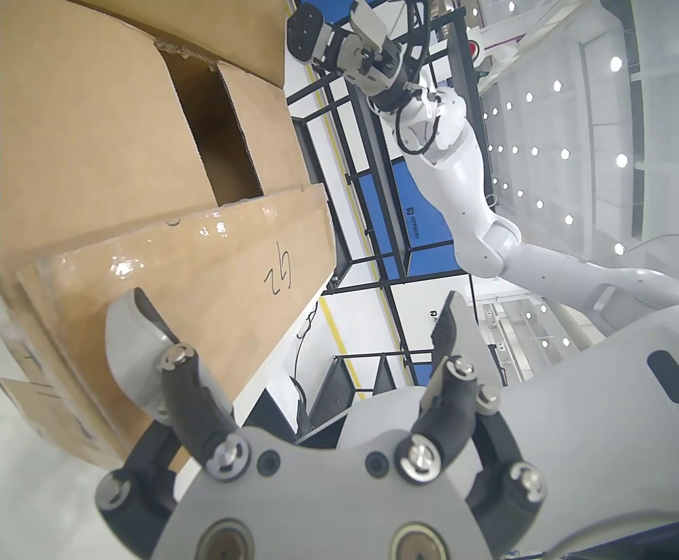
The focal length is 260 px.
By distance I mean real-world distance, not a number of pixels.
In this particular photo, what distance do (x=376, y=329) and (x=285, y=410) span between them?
213.2cm

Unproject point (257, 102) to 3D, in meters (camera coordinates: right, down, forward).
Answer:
(-0.066, -0.180, 0.244)

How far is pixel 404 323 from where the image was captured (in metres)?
3.517

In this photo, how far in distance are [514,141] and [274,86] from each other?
5.313 metres

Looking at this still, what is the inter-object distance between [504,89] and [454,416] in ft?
18.429

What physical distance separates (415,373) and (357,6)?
12.988ft

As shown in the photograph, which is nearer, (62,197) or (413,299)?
(62,197)

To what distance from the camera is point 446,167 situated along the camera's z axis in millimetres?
389

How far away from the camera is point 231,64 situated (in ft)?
0.716

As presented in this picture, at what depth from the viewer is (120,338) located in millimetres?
80

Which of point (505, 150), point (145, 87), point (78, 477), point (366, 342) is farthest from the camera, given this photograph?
point (505, 150)

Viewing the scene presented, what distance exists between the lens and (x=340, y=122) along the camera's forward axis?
2670 mm

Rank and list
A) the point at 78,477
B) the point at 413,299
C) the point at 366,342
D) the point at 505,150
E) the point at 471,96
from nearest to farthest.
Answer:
the point at 78,477, the point at 471,96, the point at 366,342, the point at 413,299, the point at 505,150

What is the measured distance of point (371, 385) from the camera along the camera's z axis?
236.1 cm

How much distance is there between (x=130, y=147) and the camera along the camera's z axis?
126 millimetres

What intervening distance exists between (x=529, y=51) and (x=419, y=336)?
4.471 metres

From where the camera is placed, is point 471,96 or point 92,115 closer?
point 92,115

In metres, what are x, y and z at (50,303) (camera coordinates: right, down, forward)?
(-0.105, 0.007, 0.090)

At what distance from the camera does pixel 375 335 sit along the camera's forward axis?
2775mm

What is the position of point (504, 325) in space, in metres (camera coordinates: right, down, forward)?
(3.173, 0.722, 4.378)

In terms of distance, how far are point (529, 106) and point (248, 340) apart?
17.969 feet

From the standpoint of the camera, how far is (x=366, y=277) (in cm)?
283.6

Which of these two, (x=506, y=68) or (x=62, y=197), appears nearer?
(x=62, y=197)
